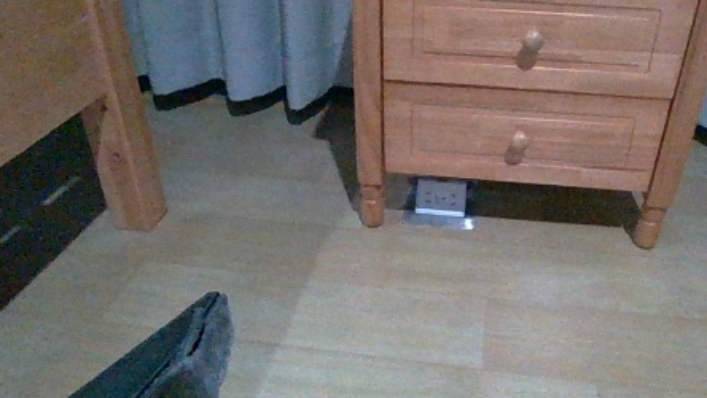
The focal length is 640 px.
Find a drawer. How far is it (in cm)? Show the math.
Position in the image: (459, 26)
Edge pixels: (384, 21), (686, 41)
Size in pixels = sqrt((686 - 384)^2 + (41 - 21)^2) = 303 px
Real size ≈ 36.8 cm
Distance = focal length * real size / size in pixels = 640 * 36.8 / 303 = 77.7 cm
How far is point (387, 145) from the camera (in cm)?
88.6
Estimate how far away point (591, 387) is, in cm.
73.1
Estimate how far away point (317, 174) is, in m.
1.122
